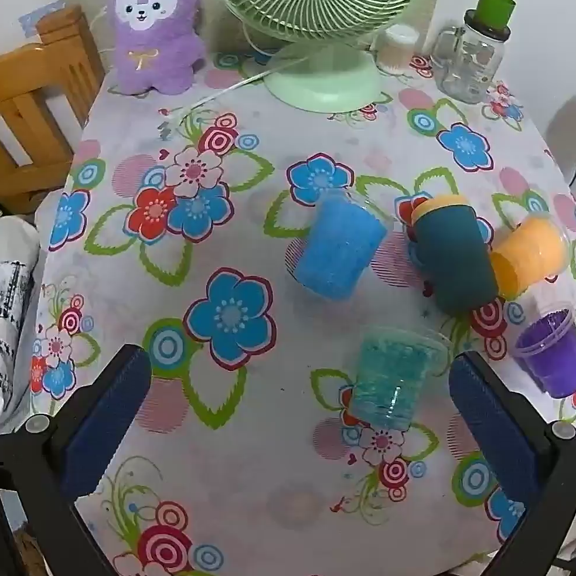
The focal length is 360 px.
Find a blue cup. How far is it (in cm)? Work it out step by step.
Pixel: (344, 236)
Endpoints: (310, 228), (369, 263)
Size in the image = √((369 - 310)² + (263 - 228)²) = 69 px
Physical size ≈ 6.0 cm
Depth = focal length · physical size / size in the image = 360 · 6.0 / 69 = 31.3 cm
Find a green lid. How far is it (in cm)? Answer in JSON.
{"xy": [494, 9], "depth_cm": 35.8}
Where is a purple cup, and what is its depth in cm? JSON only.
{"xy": [549, 347], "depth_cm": 25.8}
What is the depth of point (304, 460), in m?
0.27
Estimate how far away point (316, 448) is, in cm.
27.1
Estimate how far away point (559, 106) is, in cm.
67.9
